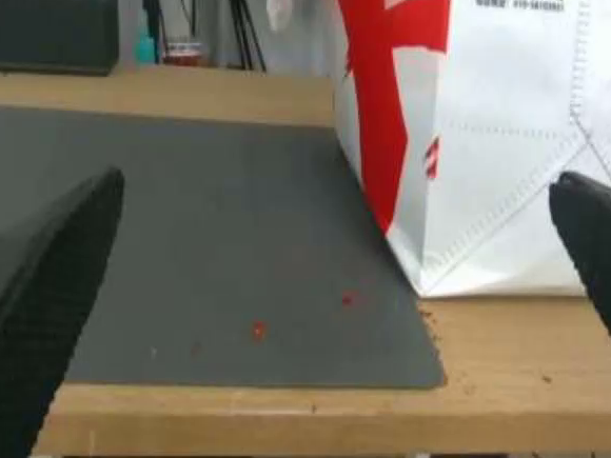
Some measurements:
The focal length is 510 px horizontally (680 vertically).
Input: Give me the direct distance from the point at (191, 325) to the bag at (545, 48).
Output: 25.5 centimetres
Input: Camera-to-point at (550, 104) range?
Output: 32.8 centimetres
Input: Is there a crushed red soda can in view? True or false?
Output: False
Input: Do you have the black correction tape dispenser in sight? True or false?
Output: False
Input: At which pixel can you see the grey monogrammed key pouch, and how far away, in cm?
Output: Not in frame
